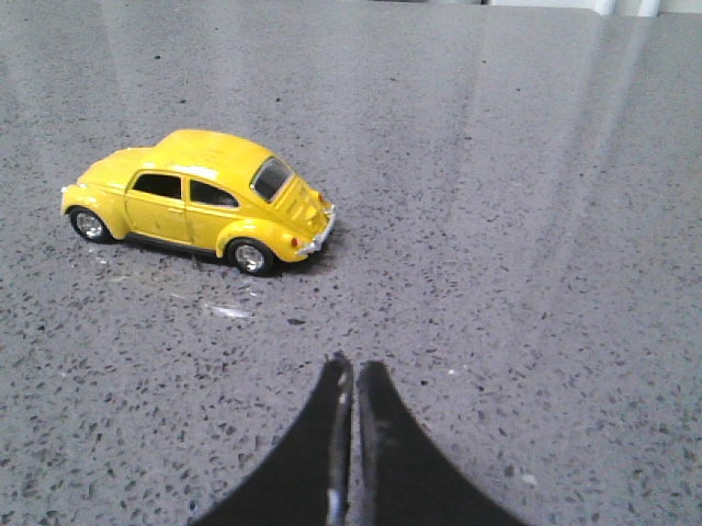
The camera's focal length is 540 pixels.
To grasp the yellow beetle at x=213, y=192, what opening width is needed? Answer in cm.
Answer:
4.9 cm
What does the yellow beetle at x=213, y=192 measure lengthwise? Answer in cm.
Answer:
10.3 cm
